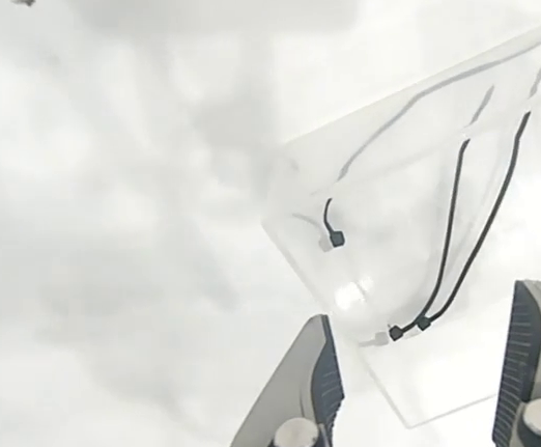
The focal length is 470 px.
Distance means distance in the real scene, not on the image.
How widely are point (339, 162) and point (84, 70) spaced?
68 millimetres

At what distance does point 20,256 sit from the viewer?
0.598ft

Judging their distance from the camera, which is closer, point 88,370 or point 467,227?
point 467,227

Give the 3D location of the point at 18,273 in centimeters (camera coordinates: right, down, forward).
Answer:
(-7.7, 2.0, 18.6)

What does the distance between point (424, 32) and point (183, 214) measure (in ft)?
0.302

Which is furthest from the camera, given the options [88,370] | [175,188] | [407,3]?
[88,370]

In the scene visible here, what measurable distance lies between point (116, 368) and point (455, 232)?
14.4 cm

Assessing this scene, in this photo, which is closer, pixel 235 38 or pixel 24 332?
pixel 235 38

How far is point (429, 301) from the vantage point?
0.174 m

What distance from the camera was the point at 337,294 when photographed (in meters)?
0.177

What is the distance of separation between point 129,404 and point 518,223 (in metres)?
0.178

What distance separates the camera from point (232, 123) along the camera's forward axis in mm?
151

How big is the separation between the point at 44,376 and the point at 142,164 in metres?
0.104

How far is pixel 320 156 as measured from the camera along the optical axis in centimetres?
15.2

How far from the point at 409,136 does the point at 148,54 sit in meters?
0.072

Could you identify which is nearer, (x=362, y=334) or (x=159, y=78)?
(x=159, y=78)

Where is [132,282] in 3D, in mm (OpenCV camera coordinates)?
(-44, 23, 183)

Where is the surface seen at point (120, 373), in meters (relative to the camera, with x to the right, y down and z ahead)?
(-0.056, 0.062, 0.207)

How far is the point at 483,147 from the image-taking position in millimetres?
143

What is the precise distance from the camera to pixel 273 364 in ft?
0.649

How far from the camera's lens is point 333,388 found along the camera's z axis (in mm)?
103

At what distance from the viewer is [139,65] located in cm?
14.8

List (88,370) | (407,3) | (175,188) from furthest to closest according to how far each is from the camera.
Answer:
(88,370)
(175,188)
(407,3)
